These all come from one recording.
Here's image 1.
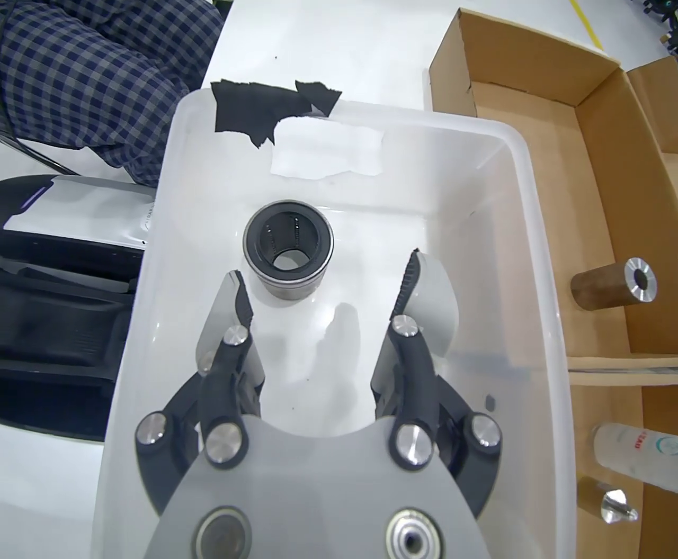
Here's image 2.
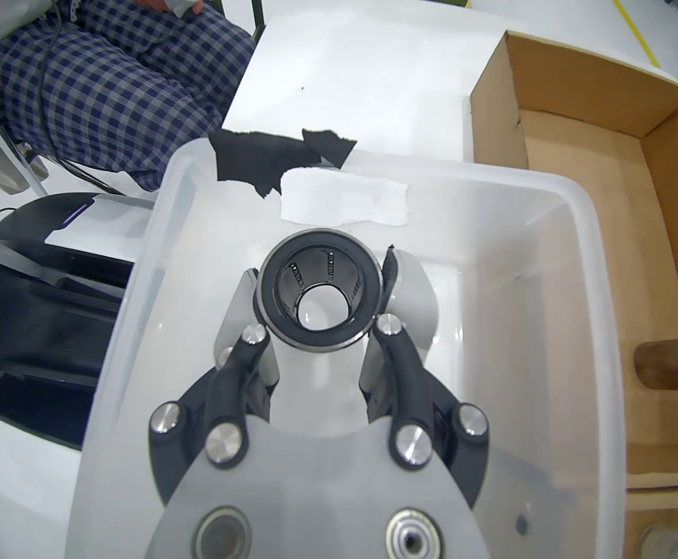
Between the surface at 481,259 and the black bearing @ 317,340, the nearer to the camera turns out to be the black bearing @ 317,340.
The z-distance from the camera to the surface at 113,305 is 496 millimetres.
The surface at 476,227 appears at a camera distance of 149 millimetres.
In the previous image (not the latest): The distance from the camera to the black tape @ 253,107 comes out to 133 millimetres.
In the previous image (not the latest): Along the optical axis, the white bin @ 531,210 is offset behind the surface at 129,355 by 30 millimetres.
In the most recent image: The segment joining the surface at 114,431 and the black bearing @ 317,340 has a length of 83 millimetres.
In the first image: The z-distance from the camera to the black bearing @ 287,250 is 203 millimetres.
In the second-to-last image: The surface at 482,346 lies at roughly 156 millimetres from the camera.
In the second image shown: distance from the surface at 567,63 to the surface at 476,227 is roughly 207 millimetres
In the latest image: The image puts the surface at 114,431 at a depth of 90 millimetres.
